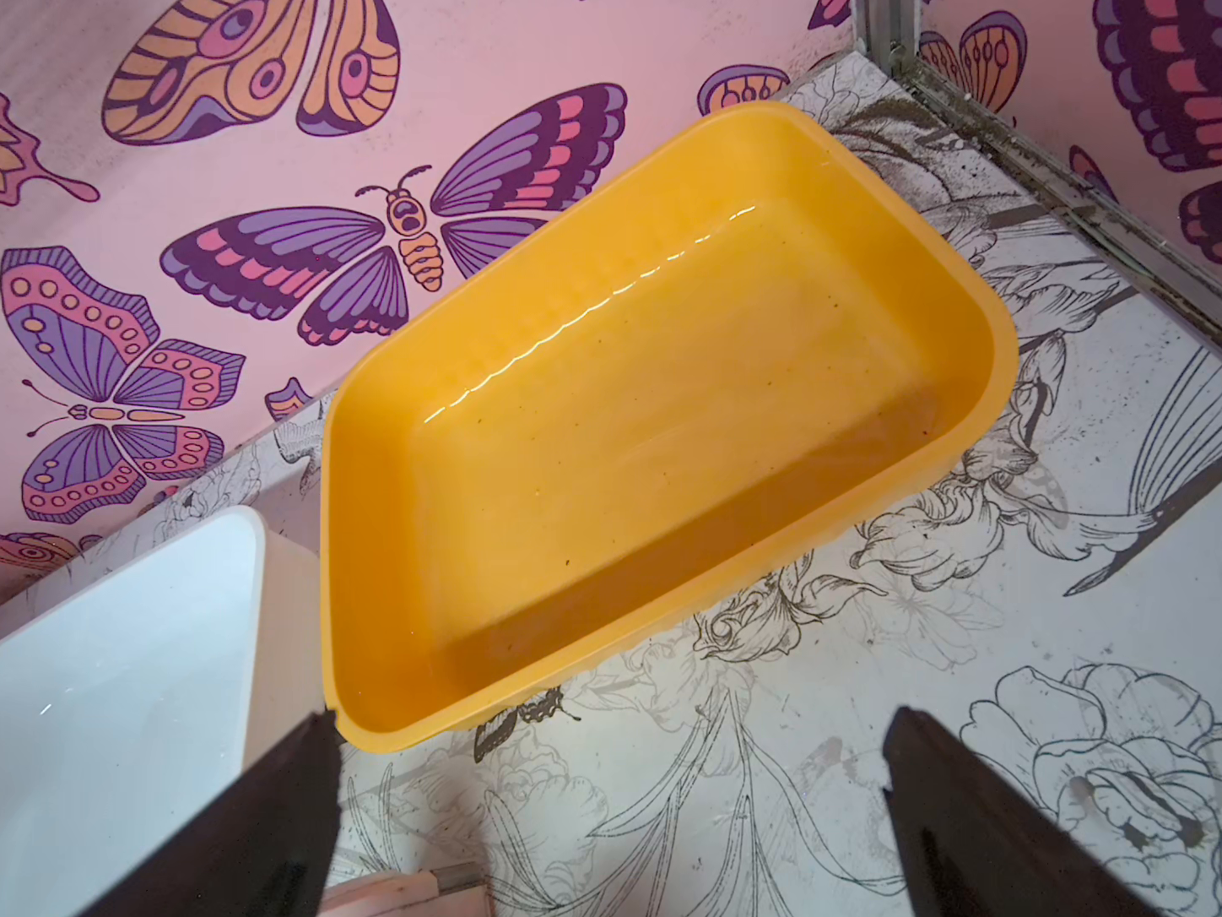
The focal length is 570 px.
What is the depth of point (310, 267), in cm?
47.7
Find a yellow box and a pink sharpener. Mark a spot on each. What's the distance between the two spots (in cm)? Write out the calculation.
Yellow box: at (649, 419), depth ≈ 35.6 cm
Pink sharpener: at (404, 904), depth ≈ 23.2 cm
Difference across the image ≈ 21.5 cm
Depth difference = 35.6 - 23.2 = 12.4 cm
Total distance = sqrt(difference across the image^2 + depth difference^2) = sqrt(21.5^2 + 12.4^2) = 24.8 cm
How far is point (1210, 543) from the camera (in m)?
0.222
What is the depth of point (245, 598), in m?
0.453
